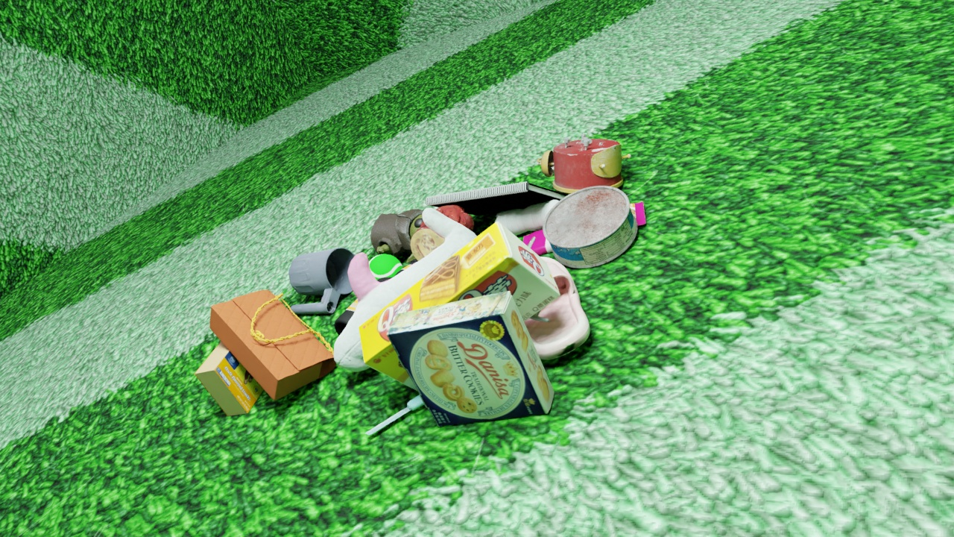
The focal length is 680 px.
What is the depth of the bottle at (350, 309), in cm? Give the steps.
Opposite edges: (337, 333), (414, 260)
Real size ≈ 16.9 cm
Size in the image = √((414 − 337)² + (333 − 260)²) = 106 px
Distance from the camera = focal length × real size / size in the image = 680 × 16.9 / 106 = 108.4 cm
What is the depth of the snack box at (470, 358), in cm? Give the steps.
Opposite edges: (409, 376), (535, 349)
Real size ≈ 14.4 cm
Size in the image = √((535 − 409)² + (376 − 349)²) = 129 px
Distance from the camera = focal length × real size / size in the image = 680 × 14.4 / 129 = 75.9 cm
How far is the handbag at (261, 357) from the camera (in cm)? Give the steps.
Opposite edges: (233, 298), (308, 383)
Real size ≈ 16.9 cm
Size in the image = √((308 − 233)² + (383 − 298)²) = 113 px
Distance from the camera = focal length × real size / size in the image = 680 × 16.9 / 113 = 101.7 cm
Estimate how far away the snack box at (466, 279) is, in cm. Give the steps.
Opposite edges: (377, 371), (535, 251)
Real size ≈ 24.1 cm
Size in the image = √((535 − 377)² + (371 − 251)²) = 198 px
Distance from the camera = focal length × real size / size in the image = 680 × 24.1 / 198 = 82.8 cm
